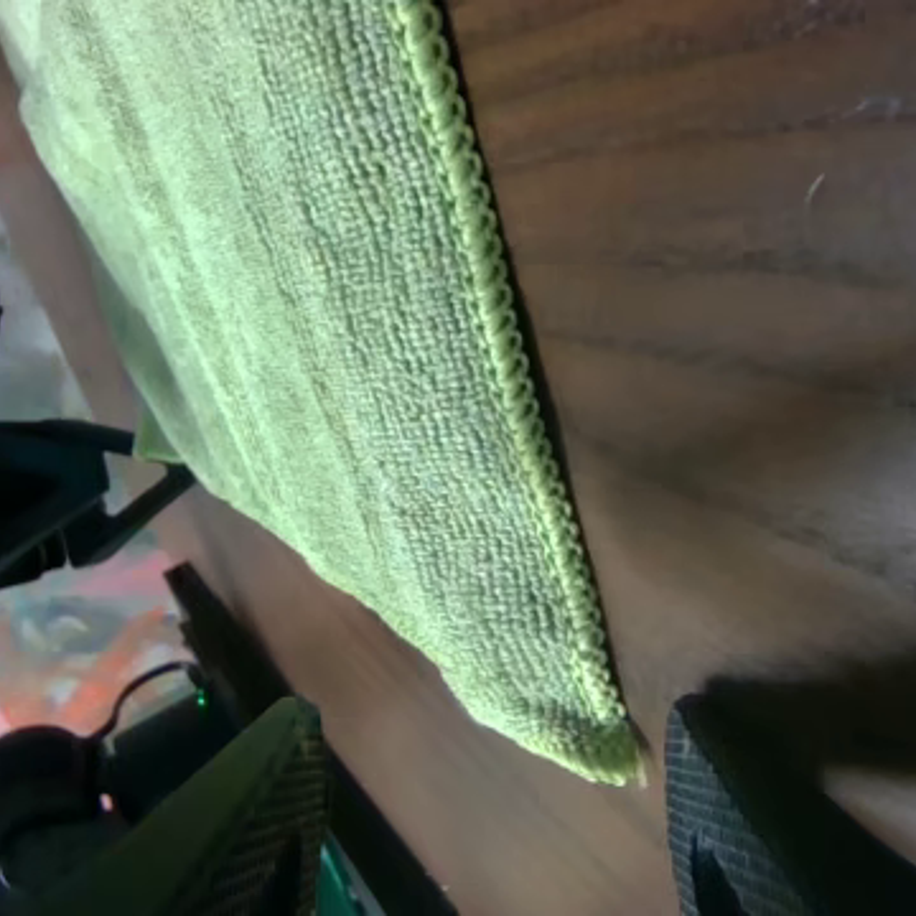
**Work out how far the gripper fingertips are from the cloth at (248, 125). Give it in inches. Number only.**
4

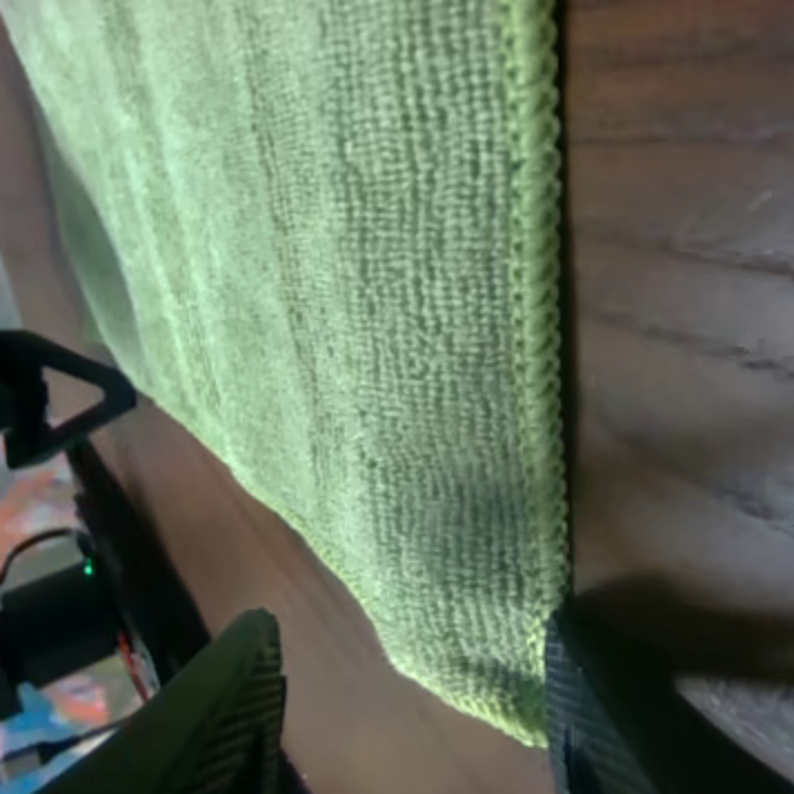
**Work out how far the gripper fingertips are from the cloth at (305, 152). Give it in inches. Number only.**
3

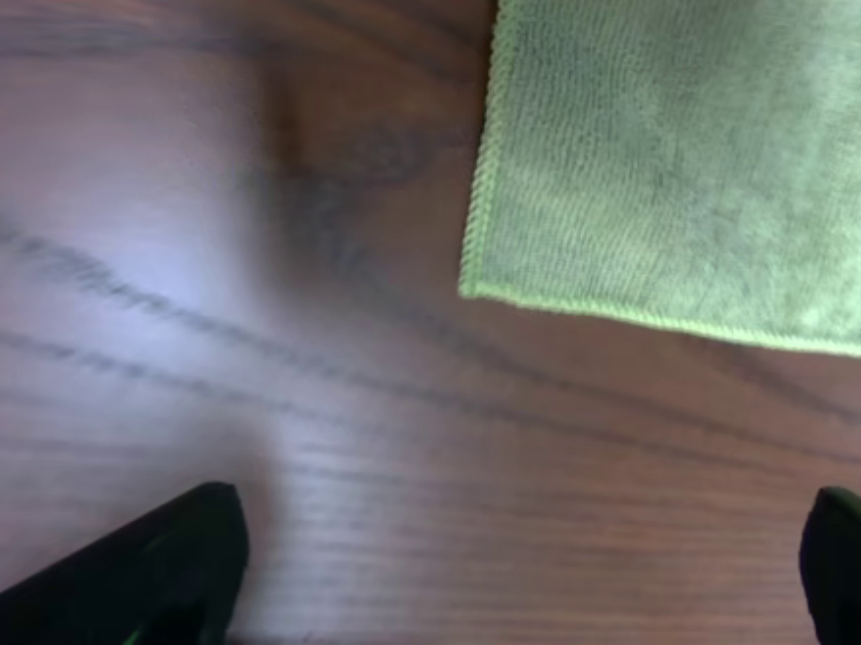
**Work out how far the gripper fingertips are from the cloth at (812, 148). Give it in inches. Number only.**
6

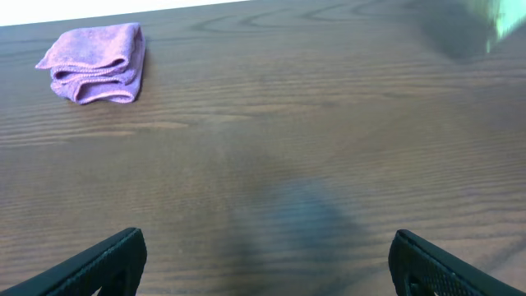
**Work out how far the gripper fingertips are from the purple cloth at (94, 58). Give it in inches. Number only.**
14

